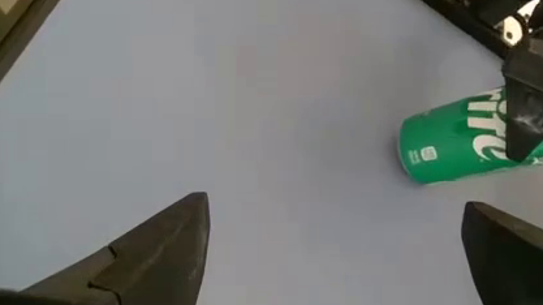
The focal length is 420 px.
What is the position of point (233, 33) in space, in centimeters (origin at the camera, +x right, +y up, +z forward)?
(-3.0, 9.7, 34.5)

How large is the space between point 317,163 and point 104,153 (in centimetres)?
15.9

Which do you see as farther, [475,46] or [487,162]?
[475,46]

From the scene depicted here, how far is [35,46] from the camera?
28.0cm

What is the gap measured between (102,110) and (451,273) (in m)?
0.318

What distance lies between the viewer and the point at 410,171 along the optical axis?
0.358 meters

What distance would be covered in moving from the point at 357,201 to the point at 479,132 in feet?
0.364

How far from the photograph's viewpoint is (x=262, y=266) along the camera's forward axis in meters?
0.301

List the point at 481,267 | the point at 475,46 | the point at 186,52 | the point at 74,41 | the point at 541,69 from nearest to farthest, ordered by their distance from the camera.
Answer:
the point at 481,267 → the point at 541,69 → the point at 74,41 → the point at 186,52 → the point at 475,46

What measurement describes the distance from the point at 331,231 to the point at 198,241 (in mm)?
250

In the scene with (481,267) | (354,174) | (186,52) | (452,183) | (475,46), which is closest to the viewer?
(481,267)

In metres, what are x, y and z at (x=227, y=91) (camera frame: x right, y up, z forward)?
(-0.033, 0.047, 0.329)

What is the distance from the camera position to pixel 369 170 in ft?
1.200

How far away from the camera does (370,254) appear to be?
0.341 meters

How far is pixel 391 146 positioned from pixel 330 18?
13.3 centimetres

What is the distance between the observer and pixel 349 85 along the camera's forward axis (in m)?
0.383

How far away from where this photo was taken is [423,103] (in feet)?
1.374

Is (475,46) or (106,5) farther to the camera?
(475,46)

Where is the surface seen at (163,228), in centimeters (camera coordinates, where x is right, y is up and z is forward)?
(-2.1, -1.5, 8.5)

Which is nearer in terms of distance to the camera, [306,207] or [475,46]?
[306,207]

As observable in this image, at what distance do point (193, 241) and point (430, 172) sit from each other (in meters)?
0.295

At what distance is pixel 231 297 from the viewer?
0.286 meters

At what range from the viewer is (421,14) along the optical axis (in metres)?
0.455
